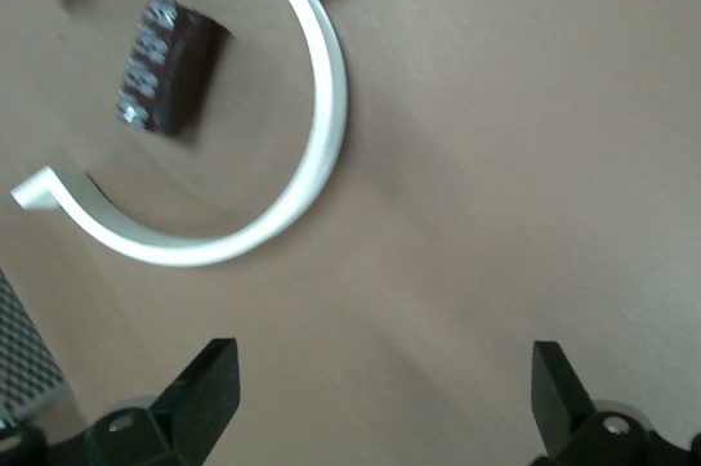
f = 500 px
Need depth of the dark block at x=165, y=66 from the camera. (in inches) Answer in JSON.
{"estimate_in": 9.0}
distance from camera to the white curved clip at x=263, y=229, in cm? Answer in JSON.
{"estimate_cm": 23.3}
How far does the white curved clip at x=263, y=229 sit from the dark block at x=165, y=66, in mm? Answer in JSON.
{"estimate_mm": 88}
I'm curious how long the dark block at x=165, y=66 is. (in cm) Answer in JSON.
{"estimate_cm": 5.9}
